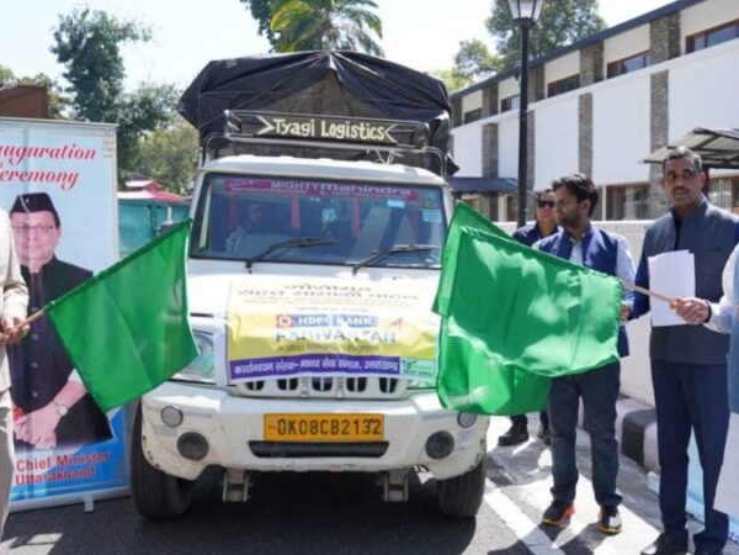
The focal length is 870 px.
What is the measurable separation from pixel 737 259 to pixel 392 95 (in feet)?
18.8

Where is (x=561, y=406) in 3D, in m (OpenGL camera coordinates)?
(1.13, -0.76, -5.12)

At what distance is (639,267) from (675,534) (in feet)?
4.68

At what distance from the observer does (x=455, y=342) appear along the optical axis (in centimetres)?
414

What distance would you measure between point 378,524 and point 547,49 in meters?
48.7

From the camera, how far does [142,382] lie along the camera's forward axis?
410 cm

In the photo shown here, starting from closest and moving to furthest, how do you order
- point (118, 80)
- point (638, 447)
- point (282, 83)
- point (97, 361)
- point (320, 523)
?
point (97, 361) < point (320, 523) < point (638, 447) < point (282, 83) < point (118, 80)

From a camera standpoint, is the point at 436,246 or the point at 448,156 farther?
the point at 448,156

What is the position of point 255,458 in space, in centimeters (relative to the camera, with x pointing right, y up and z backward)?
(-57, -91, -438)

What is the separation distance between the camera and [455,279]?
414 cm

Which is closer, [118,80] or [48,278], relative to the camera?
[48,278]

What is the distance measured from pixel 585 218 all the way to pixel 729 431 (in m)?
1.83

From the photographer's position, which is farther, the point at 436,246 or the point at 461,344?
the point at 436,246

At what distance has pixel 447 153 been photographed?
8866 millimetres

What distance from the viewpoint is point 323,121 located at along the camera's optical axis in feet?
23.7

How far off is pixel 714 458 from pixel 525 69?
655 centimetres

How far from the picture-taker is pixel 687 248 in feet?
14.5

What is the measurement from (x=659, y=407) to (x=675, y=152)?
1346 millimetres

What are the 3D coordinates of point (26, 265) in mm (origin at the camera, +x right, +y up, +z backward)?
(-2044, 70, -5192)

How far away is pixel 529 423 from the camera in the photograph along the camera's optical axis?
311 inches

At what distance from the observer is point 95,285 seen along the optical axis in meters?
4.10

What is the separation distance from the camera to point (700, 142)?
15379mm

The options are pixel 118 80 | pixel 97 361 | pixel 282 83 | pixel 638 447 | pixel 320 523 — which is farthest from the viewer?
pixel 118 80
